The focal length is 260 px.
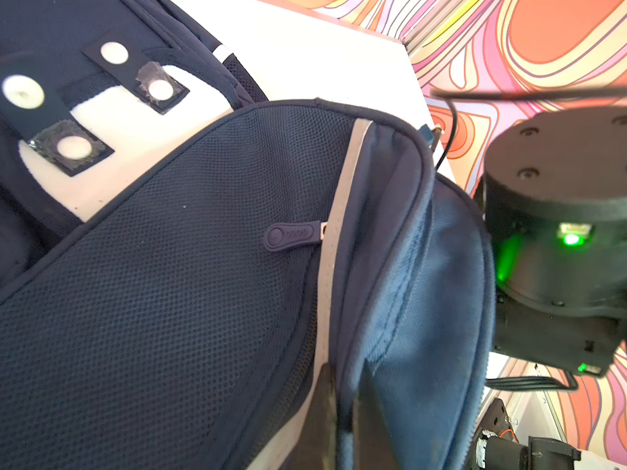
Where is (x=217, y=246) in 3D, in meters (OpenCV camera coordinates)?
(-0.051, 0.006, 0.145)

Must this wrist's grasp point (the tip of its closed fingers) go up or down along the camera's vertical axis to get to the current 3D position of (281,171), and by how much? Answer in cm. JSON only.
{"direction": "up", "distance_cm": 8.4}

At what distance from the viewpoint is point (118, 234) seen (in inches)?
5.51

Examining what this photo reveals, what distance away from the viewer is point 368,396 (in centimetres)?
7.5

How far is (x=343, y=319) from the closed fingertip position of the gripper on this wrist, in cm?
2.1

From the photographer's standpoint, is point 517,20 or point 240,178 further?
point 517,20

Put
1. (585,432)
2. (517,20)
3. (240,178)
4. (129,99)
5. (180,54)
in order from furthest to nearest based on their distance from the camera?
(585,432), (517,20), (180,54), (129,99), (240,178)

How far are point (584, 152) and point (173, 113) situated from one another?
9.57 inches

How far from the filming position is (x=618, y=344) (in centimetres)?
11.2

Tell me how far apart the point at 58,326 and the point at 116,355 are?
27 mm

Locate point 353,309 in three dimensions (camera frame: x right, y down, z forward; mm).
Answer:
(15, 25, 96)

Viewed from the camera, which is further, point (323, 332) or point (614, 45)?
point (614, 45)

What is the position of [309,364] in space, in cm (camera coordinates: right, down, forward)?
(-0.1, 6.1, 13.2)

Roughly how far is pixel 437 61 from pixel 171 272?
29.34 inches

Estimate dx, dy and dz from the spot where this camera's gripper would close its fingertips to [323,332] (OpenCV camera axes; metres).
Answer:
(-0.002, -0.014, 0.009)

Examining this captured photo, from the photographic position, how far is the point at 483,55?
54.5 centimetres

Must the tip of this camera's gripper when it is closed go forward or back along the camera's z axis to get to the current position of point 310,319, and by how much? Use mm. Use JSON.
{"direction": "forward", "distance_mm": 43}

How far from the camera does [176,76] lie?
0.218 metres

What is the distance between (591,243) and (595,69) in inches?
22.77

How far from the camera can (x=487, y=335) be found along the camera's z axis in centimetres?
9.2

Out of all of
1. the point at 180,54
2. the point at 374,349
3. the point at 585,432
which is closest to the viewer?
the point at 374,349

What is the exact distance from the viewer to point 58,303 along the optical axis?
126 millimetres

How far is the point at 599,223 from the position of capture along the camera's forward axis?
0.082 m

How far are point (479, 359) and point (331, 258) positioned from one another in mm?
66

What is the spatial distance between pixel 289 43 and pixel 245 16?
0.068m

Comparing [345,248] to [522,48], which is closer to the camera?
[345,248]

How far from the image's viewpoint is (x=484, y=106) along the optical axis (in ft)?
1.856
